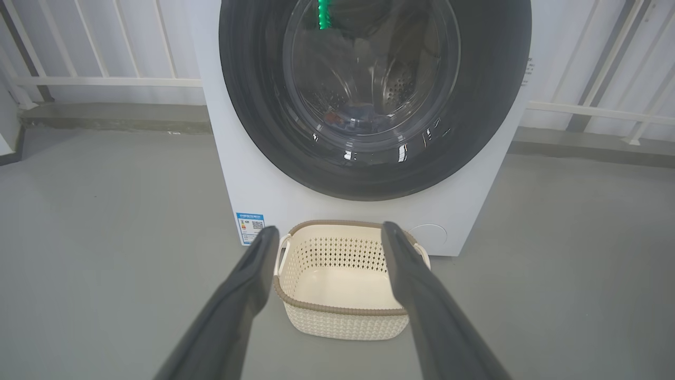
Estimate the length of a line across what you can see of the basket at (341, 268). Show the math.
True size ≈ 22.9 cm
Edges: (341, 221), (341, 338)
Size in pixels = 338 - 221 = 117 px
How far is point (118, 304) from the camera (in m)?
0.53
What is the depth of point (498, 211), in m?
0.87
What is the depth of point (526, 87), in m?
0.43
